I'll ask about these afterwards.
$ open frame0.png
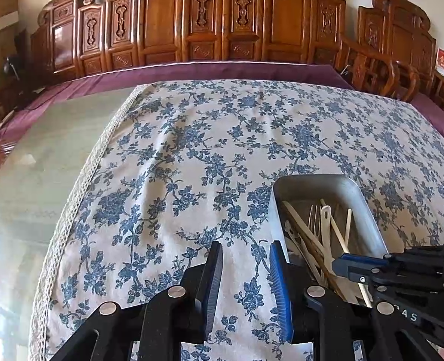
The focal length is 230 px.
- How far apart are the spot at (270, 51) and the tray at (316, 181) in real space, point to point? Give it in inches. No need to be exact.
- 44 inches
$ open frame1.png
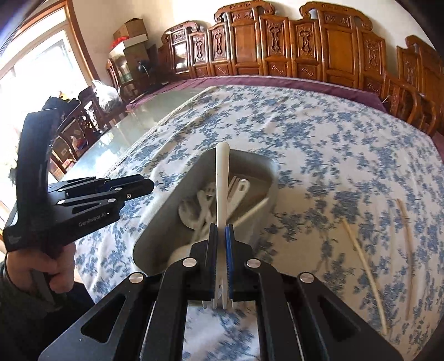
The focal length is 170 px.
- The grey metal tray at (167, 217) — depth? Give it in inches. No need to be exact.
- 9 inches
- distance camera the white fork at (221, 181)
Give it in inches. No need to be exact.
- 6 inches
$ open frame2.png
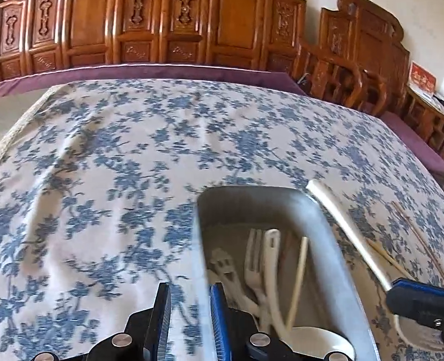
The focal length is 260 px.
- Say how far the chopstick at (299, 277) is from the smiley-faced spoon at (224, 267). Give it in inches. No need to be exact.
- 3 inches
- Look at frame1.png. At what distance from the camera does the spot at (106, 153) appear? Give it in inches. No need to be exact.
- 20 inches
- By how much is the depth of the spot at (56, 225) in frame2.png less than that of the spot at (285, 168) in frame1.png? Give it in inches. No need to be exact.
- 2 inches
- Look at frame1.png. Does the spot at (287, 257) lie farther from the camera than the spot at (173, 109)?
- No
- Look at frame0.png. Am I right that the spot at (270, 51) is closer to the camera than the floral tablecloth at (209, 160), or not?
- No
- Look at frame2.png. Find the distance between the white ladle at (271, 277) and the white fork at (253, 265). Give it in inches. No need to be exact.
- 1 inch
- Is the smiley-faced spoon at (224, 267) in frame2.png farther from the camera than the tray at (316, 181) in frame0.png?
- No
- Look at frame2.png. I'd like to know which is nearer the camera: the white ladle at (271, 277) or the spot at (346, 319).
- The spot at (346, 319)
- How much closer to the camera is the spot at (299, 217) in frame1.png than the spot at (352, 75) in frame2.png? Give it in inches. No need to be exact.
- 23 inches
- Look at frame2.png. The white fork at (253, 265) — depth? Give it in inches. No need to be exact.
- 9 inches
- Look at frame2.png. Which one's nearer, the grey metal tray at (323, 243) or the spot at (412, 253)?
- The grey metal tray at (323, 243)
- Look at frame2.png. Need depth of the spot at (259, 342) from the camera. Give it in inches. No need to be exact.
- 3 inches
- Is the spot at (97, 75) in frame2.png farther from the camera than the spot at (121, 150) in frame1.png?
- Yes
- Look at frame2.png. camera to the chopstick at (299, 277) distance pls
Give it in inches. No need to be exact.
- 9 inches
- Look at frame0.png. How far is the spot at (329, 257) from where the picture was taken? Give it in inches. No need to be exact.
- 10 inches
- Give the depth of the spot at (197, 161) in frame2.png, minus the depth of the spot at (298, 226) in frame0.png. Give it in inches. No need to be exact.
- 3 inches
